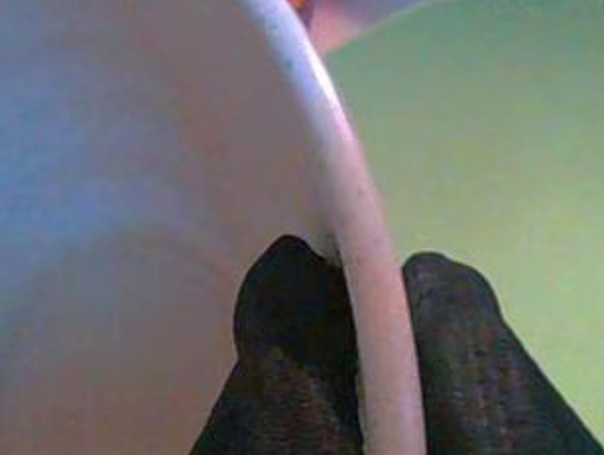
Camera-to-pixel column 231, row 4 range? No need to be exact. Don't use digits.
seven centimetres

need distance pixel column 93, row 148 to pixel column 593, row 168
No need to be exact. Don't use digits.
nine centimetres

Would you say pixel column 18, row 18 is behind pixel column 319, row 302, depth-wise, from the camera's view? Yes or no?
yes

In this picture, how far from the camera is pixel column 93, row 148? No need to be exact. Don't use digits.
fourteen centimetres

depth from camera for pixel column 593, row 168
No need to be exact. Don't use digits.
sixteen centimetres

